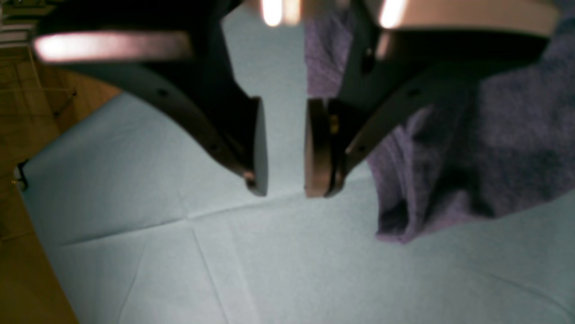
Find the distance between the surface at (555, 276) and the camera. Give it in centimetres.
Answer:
About 16.0 centimetres.
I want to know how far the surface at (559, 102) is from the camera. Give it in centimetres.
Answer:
About 13.4 centimetres.
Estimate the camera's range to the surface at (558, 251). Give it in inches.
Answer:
About 6.2 inches.
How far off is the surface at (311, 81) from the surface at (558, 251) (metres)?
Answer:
About 0.212 metres.
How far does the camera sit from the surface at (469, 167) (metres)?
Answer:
About 0.159 metres.
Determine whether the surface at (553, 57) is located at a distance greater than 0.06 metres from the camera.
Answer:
Yes.
